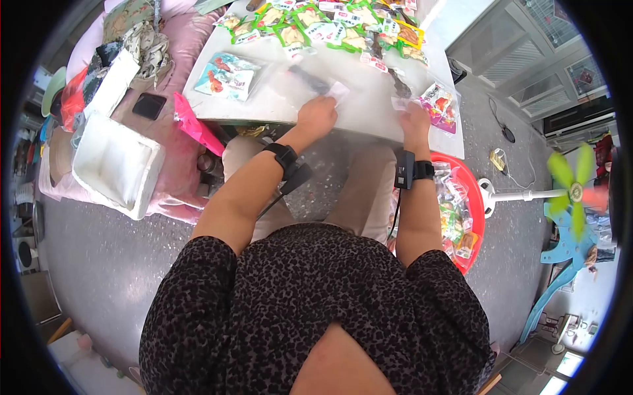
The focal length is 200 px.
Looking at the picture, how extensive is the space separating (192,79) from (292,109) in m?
0.31

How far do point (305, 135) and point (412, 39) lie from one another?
497mm

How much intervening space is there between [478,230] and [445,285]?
935 millimetres

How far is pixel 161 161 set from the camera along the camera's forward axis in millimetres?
406

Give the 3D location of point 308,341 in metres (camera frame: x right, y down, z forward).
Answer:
(-0.008, 0.123, 0.141)

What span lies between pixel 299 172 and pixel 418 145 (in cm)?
24.6

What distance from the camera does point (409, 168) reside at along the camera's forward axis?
1.099 feet

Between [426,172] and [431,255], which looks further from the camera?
[426,172]

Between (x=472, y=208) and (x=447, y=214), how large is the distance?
0.19 meters

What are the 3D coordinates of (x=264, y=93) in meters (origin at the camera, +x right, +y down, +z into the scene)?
(-0.121, -0.237, 0.405)

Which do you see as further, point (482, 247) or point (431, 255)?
point (482, 247)

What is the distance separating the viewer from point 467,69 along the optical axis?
0.85 metres

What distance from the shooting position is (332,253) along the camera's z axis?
253 millimetres

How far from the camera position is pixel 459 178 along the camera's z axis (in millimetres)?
806

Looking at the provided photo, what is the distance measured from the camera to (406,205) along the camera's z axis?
1.197 feet

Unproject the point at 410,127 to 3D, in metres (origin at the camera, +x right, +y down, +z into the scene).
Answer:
(0.199, -0.151, 0.384)

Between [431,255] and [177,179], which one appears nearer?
[431,255]

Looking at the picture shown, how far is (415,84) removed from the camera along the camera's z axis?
1.459ft

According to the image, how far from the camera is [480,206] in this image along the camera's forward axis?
0.77 m

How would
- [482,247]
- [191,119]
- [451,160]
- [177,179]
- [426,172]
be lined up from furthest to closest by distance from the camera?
[482,247]
[451,160]
[177,179]
[191,119]
[426,172]

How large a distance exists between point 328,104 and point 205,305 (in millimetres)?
381

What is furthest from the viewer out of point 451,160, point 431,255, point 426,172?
point 451,160

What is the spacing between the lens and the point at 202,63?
39.1 centimetres
